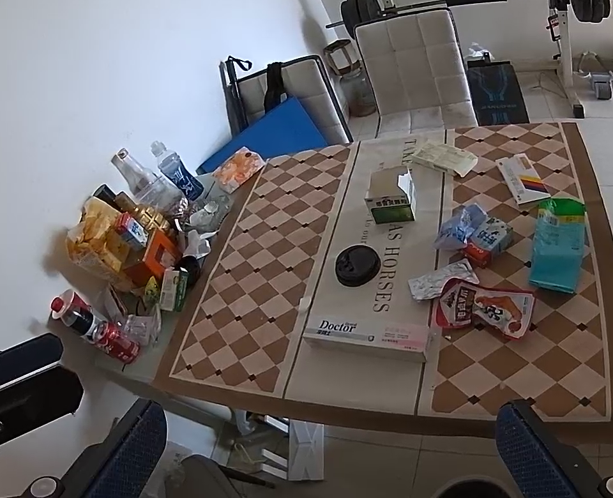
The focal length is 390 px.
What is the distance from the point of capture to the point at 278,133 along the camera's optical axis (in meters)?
1.358

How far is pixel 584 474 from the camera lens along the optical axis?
0.215 ft

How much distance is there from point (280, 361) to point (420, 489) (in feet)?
2.502

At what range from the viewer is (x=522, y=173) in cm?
69.9

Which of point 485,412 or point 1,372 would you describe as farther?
point 485,412

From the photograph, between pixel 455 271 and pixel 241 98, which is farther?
pixel 241 98

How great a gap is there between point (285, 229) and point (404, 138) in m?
0.369

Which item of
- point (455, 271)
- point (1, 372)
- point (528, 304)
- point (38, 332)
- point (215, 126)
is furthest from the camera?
point (215, 126)

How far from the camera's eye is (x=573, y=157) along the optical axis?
2.229 ft

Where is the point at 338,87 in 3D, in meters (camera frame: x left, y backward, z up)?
(-0.193, -2.431, 1.059)

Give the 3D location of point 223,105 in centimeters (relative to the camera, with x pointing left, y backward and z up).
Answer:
(32.2, -142.7, 55.3)

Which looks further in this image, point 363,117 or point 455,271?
point 363,117

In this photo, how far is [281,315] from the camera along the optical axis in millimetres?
732

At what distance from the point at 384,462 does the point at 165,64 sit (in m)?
1.492

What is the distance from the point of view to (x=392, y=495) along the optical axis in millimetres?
1044

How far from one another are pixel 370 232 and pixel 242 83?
976 millimetres

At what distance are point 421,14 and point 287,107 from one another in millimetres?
623

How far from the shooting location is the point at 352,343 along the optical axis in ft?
2.038

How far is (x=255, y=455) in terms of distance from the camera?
1226mm

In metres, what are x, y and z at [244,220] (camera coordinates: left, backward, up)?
(0.154, -0.974, 0.072)

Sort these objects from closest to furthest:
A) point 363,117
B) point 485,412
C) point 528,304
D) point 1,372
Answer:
point 1,372 < point 485,412 < point 528,304 < point 363,117

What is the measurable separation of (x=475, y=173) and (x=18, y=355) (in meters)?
0.808

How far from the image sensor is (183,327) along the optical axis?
0.823m
